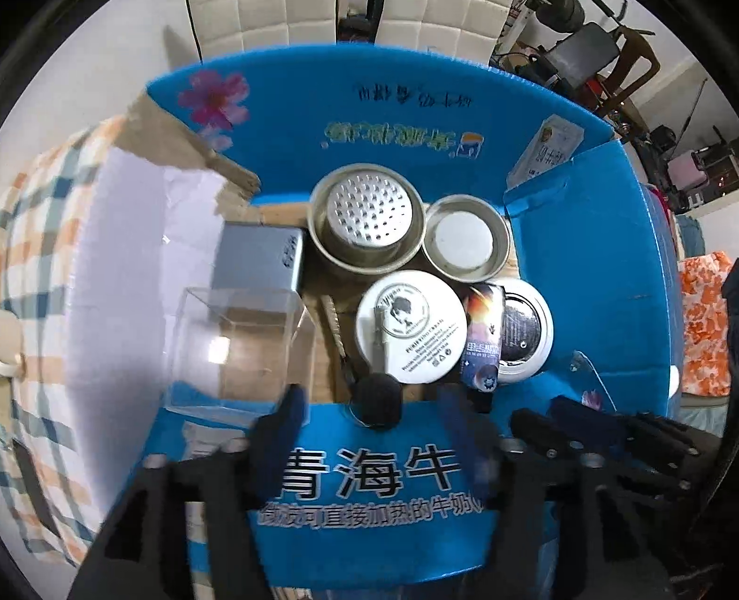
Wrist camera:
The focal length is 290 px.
> the camera and point x=454, y=169 more than 4 inches apart?
Options: Yes | No
Yes
> Say the depth of point x=283, y=239.
Options: 17.6 inches | 10.7 inches | 28.8 inches | 6.5 inches
6.5 inches
> Let me know the depth of point x=424, y=404.
Options: 7.2 inches | 10.4 inches
7.2 inches
> So how far is point x=478, y=526 from point x=424, y=404?
Options: 1.9 inches | 1.3 inches | 2.7 inches | 3.8 inches
3.8 inches
> Which one is closer to the lens, point x=594, y=193 or point x=478, y=526, in this image?
Options: point x=478, y=526 | point x=594, y=193
point x=478, y=526
